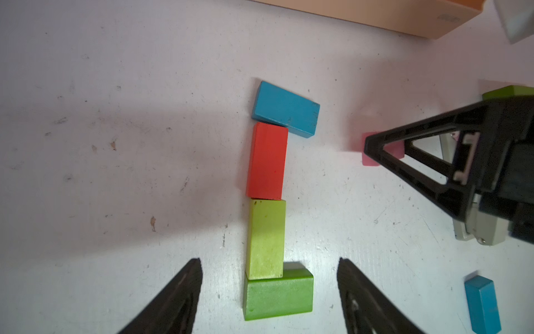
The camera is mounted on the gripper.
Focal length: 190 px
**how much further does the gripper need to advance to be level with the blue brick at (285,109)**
Roughly 10.4 cm ahead of the tips.

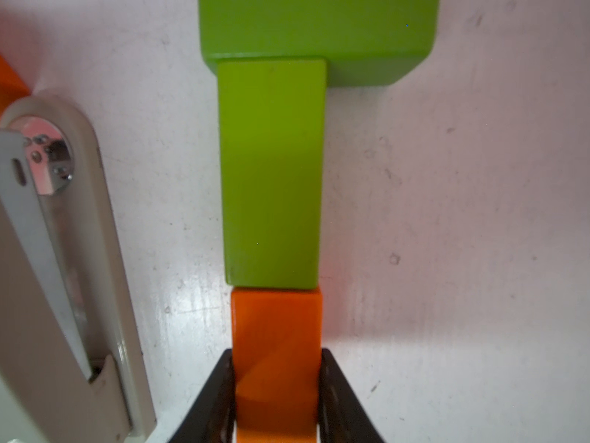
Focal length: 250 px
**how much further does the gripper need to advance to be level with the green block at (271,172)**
Roughly 1.0 cm ahead of the tips.

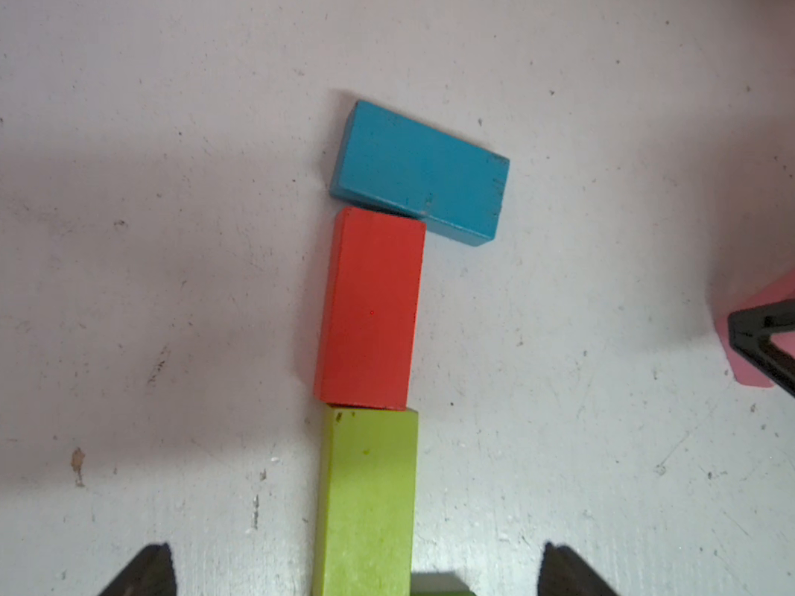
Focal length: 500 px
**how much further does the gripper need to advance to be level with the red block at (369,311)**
Roughly 7.8 cm ahead of the tips.

